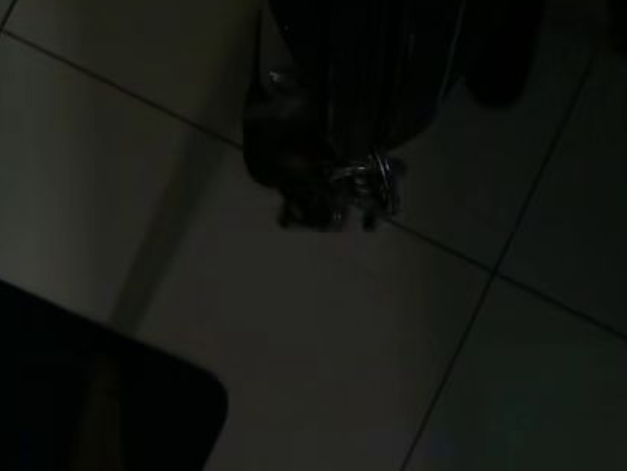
In this picture, how far from the camera is the spot at 231,244 in cm? Just the number.
67.2
Which is the more faraway one, the spot at 383,130 or the spot at 428,406?
spot at 428,406
Quick check: how far is the spot at 383,130 from the spot at 231,244 in cm? Just the number.
58.8
Please compare the spot at 70,76 and the spot at 338,127 and say which is nearer to the camera.
spot at 338,127
